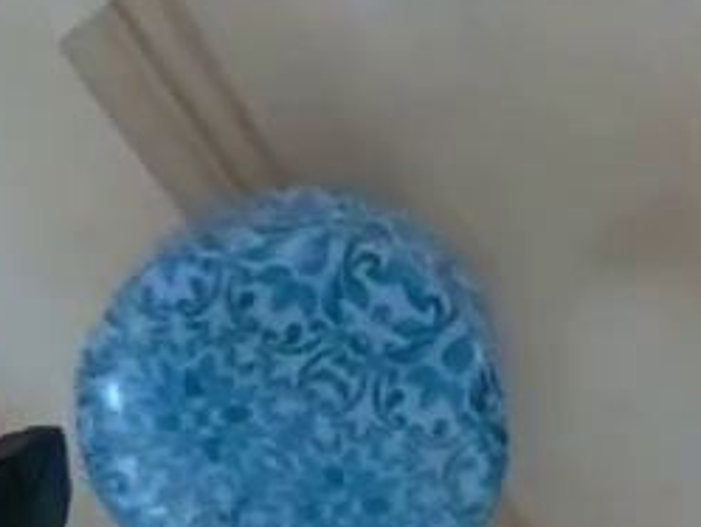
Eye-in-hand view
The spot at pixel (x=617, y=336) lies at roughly 159mm from the camera.
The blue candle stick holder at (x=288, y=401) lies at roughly 122mm from the camera.
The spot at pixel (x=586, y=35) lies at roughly 144mm from the camera.
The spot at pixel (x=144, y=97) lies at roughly 155mm from the camera.
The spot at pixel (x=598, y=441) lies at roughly 165mm from the camera.
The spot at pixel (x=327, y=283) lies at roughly 120mm from the camera.
